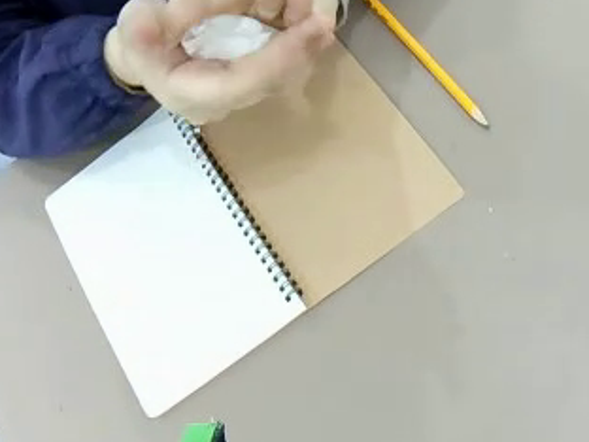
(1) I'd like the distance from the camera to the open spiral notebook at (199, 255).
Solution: 50.7 centimetres.
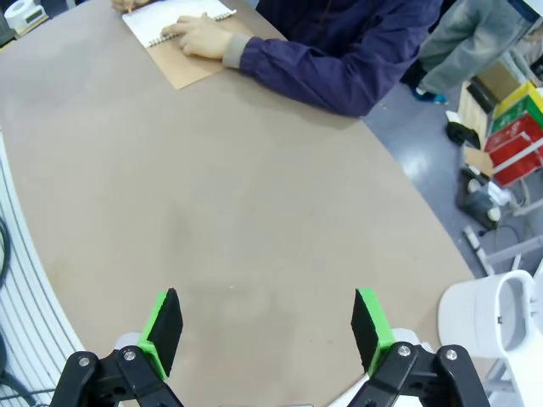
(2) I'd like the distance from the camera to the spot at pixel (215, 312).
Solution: 39.7 centimetres.
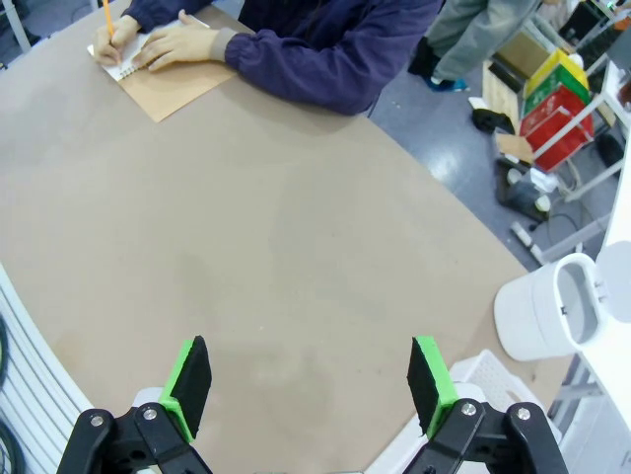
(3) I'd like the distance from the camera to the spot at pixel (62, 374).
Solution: 35.2 centimetres.
